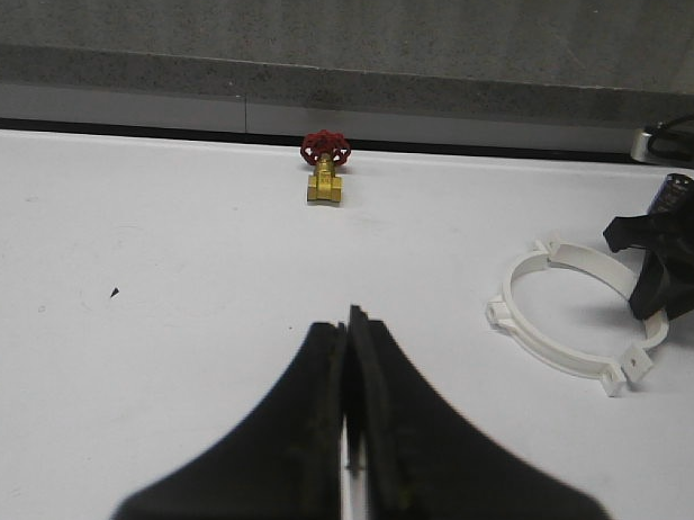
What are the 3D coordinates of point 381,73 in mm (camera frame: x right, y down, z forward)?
(36, -191, 558)

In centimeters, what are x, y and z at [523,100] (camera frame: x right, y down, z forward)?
(18.9, -17.1, 58.6)

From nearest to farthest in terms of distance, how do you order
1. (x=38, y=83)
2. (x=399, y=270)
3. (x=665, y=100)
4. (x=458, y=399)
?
(x=458, y=399) < (x=399, y=270) < (x=38, y=83) < (x=665, y=100)

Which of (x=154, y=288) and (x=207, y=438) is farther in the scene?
(x=154, y=288)

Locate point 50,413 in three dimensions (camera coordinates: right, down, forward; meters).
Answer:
(-0.188, 0.097, 0.358)

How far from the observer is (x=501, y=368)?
1.373ft

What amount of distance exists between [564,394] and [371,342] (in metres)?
0.340

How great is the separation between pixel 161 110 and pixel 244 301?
0.871ft

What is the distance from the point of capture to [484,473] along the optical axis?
6.8 cm

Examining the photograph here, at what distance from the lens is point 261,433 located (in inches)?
3.06

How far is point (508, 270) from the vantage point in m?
0.471

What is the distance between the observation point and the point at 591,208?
1.897 feet

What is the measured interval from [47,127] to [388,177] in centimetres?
37.2

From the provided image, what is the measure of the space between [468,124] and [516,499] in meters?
0.588

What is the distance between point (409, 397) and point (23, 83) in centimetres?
60.8

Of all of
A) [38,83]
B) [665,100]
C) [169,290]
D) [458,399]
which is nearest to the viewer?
[458,399]

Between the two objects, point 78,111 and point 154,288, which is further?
point 78,111

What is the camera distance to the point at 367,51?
22.75 inches

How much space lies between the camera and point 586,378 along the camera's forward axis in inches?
16.47

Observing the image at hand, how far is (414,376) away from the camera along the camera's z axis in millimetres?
98

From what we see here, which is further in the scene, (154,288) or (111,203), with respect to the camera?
(111,203)

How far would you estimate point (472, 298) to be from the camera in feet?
1.539

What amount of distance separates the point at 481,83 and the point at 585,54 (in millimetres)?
120
